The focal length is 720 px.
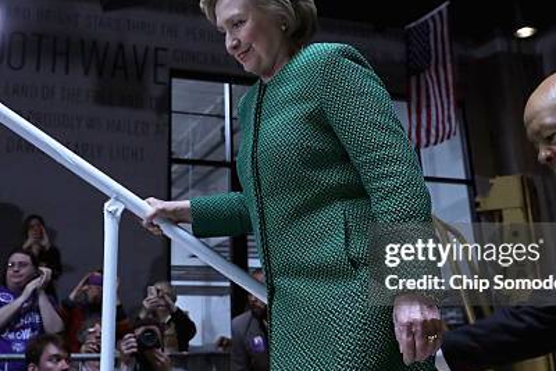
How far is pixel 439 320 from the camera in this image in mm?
968

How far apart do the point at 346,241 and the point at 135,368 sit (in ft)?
9.32

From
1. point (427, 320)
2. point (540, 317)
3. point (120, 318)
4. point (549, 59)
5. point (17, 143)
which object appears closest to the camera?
point (427, 320)

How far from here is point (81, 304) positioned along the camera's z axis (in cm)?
484

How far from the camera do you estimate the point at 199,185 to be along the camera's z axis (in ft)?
23.9

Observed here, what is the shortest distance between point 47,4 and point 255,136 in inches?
253

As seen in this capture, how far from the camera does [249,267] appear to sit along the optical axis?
22.7ft

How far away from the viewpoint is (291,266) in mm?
1092

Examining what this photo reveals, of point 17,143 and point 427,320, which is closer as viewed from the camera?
point 427,320

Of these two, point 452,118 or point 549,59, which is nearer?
point 452,118

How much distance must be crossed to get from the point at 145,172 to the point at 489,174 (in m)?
4.00

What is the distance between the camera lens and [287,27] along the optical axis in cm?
123

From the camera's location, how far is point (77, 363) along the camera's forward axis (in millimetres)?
3700

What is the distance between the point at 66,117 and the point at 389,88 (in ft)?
11.9

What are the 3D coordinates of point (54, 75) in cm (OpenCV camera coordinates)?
(-211, -104, 681)

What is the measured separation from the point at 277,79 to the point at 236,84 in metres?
6.59

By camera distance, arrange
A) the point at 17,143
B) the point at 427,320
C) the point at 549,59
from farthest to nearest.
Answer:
the point at 549,59, the point at 17,143, the point at 427,320

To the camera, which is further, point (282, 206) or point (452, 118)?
point (452, 118)

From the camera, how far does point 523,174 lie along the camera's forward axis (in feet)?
24.7

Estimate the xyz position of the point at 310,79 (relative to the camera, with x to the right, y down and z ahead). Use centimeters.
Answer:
(5, -17, 112)

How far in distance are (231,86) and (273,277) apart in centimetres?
670

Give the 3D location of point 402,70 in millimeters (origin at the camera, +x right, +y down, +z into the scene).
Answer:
(1439, -1335, 8266)

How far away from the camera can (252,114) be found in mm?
1247
